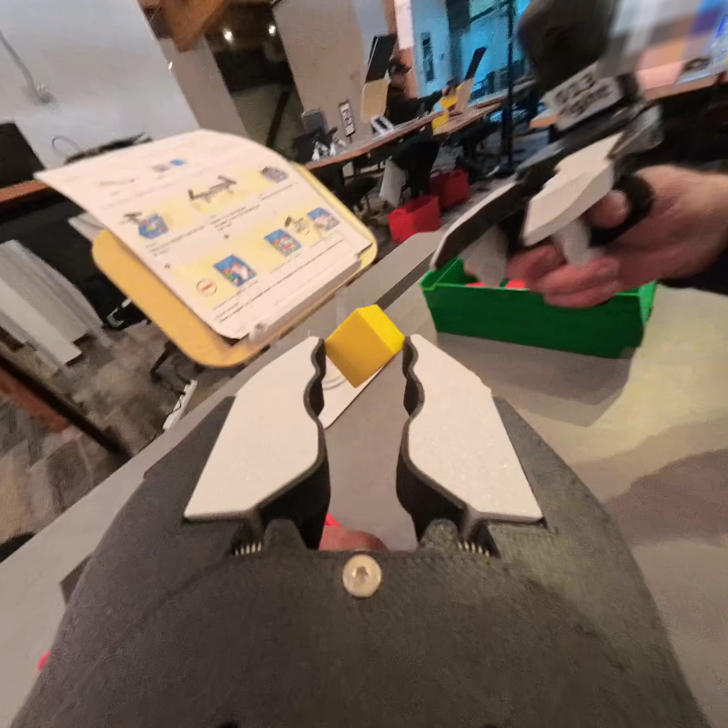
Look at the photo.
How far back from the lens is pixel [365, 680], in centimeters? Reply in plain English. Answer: From the lens, pixel [365, 680] is about 3.9 cm away.
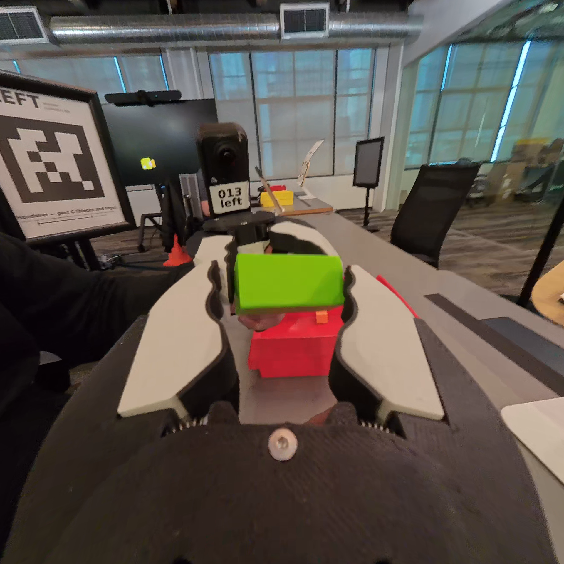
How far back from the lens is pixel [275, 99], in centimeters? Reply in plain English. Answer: From the lens, pixel [275, 99] is about 431.9 cm away.
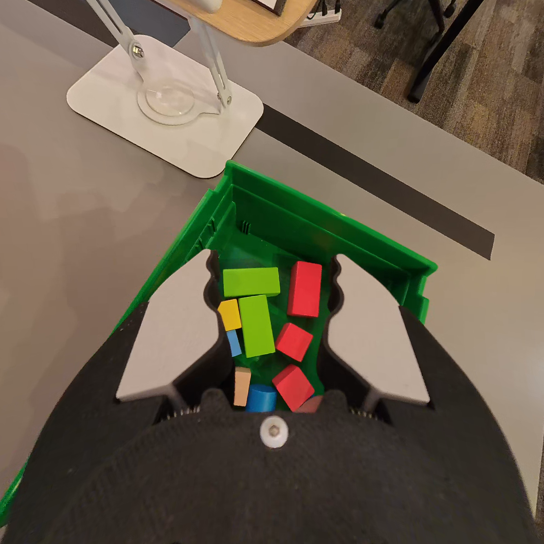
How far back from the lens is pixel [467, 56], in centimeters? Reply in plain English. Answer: From the lens, pixel [467, 56] is about 157.9 cm away.
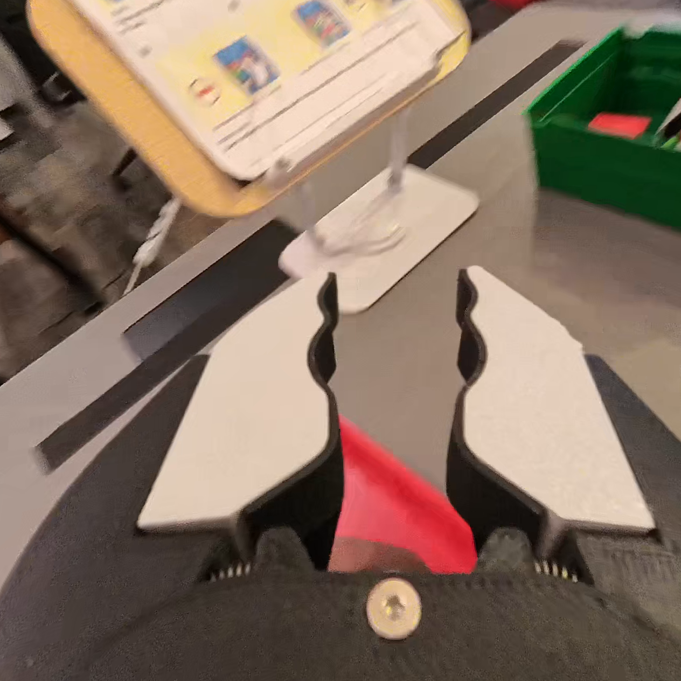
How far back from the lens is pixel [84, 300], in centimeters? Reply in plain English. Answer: From the lens, pixel [84, 300] is about 191.5 cm away.
